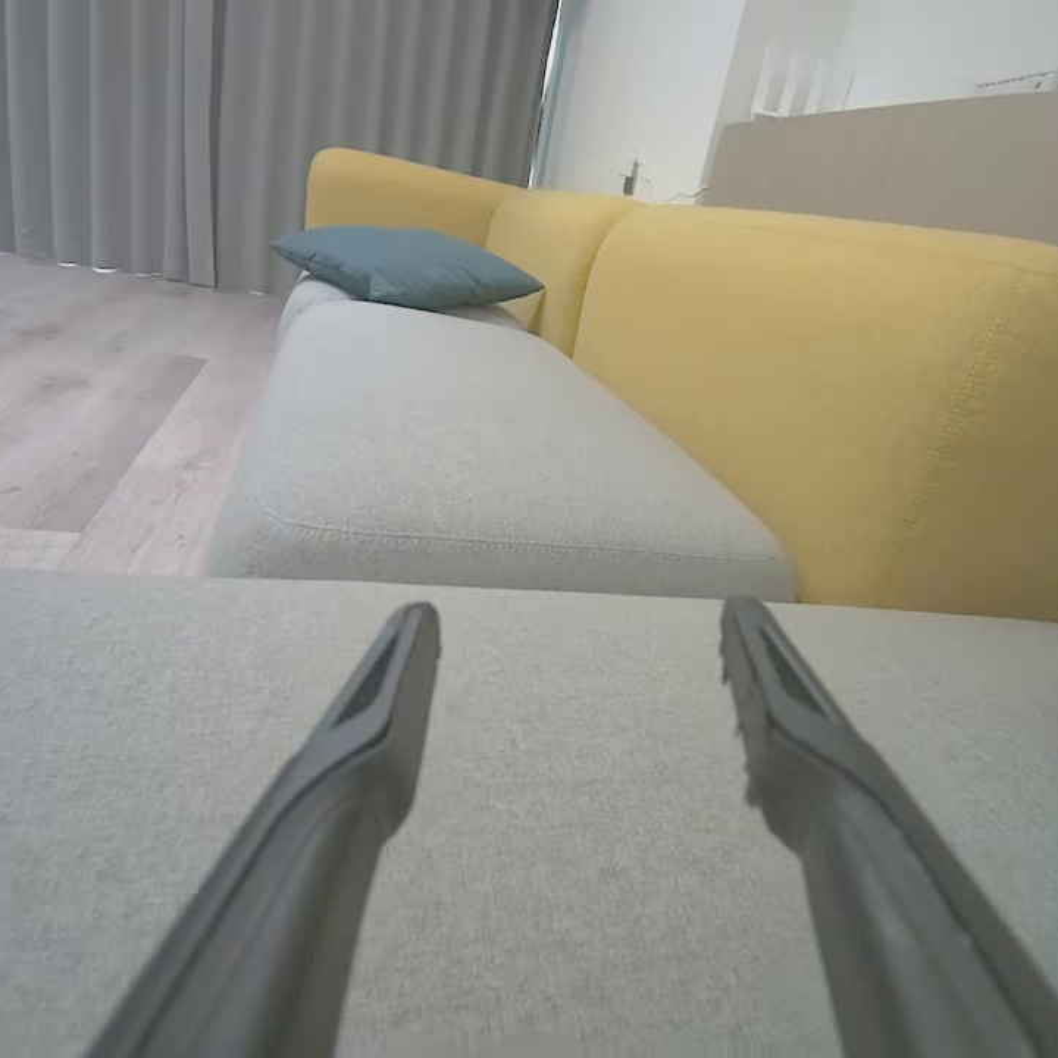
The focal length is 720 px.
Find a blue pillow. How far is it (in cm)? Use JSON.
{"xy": [401, 266], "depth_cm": 157.3}
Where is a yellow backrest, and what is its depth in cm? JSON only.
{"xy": [910, 379], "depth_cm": 68.0}
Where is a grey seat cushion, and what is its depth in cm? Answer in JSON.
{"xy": [447, 465], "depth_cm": 68.6}
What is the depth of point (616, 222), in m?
1.58
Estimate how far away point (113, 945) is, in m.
0.20
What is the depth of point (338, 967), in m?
0.07
